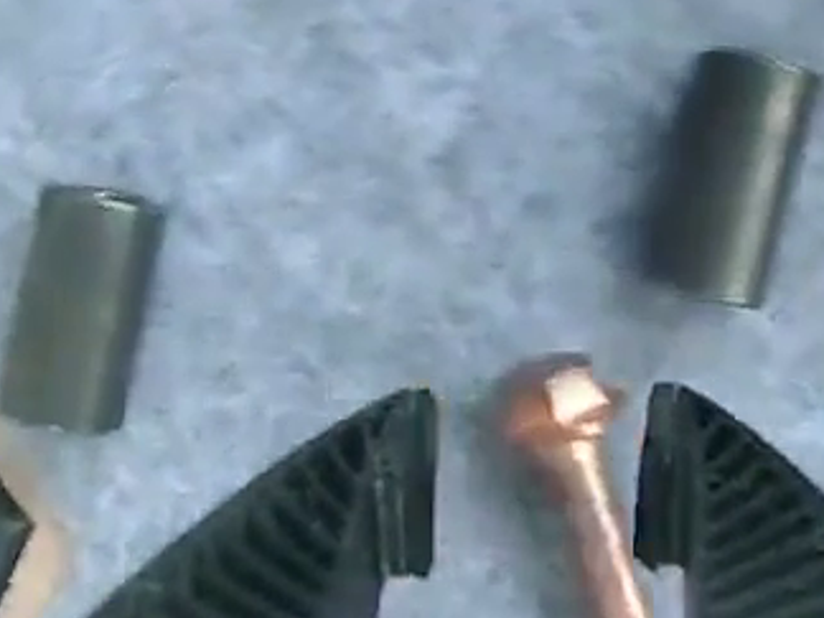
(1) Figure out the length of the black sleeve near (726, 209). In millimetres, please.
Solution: I make the black sleeve near (726, 209) about 36 mm.
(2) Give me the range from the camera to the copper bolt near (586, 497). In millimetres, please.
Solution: Close to 172 mm.
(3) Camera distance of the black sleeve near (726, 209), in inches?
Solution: That's 6.5 in.
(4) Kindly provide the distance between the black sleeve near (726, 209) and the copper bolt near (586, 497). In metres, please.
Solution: approx 0.048 m
